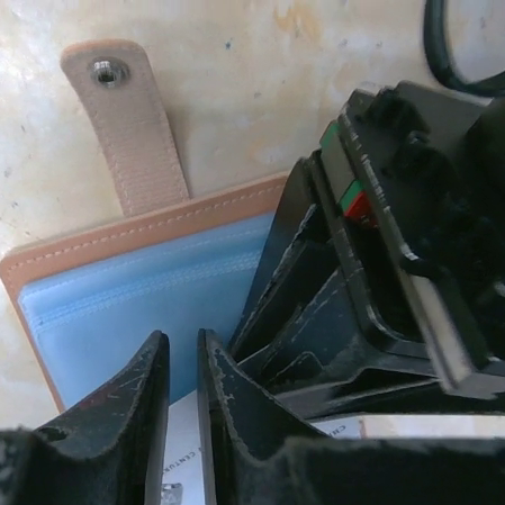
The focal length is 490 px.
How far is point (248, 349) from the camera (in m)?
0.15
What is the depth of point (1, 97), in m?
0.14
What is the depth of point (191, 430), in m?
0.17
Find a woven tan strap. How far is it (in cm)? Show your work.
Location: (137, 146)
Edges: (97, 41), (153, 209)
Apparent size = sqrt((153 - 97)**2 + (209 - 41)**2) = 177 px
Physical size ~ 5.0 cm
Depth = focal length * physical size / apparent size = 490 * 5.0 / 177 = 13.8 cm
